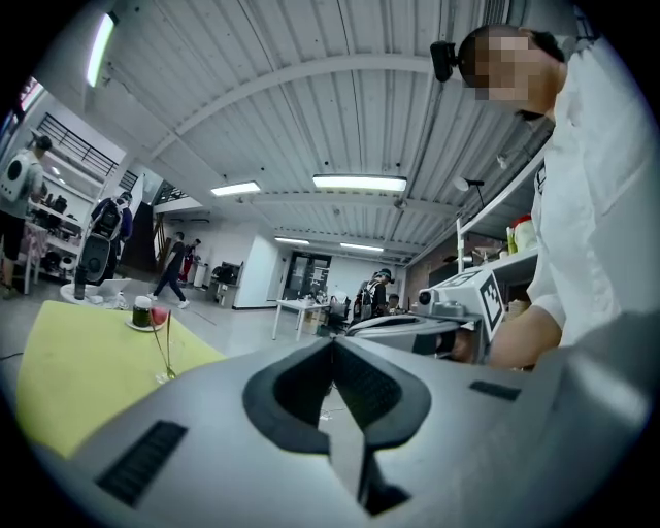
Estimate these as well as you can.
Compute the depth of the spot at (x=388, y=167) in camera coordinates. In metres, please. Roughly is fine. About 1.73 m
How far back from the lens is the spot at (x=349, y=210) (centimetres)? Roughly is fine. About 294 cm
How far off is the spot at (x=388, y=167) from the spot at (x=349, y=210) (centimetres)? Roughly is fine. About 128 cm
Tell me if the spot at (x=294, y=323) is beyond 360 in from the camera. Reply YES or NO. NO
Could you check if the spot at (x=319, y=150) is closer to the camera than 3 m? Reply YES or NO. YES
